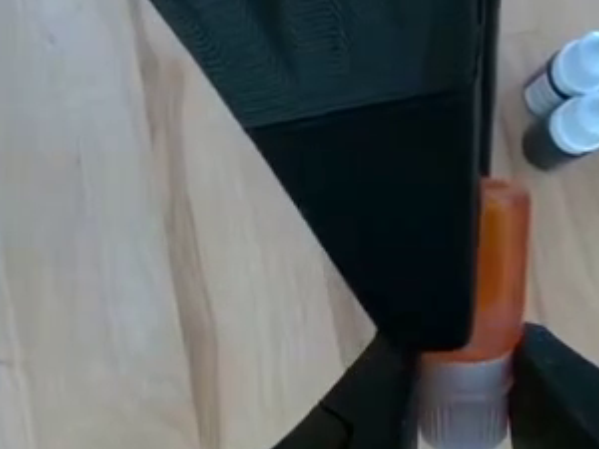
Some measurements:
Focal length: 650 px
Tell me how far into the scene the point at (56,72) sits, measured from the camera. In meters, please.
0.217 meters.
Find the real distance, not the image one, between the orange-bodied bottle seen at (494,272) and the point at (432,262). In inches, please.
About 0.4 inches, straight-line.
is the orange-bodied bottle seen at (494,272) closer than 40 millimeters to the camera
no
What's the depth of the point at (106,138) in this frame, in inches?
I'd estimate 8.5 inches.
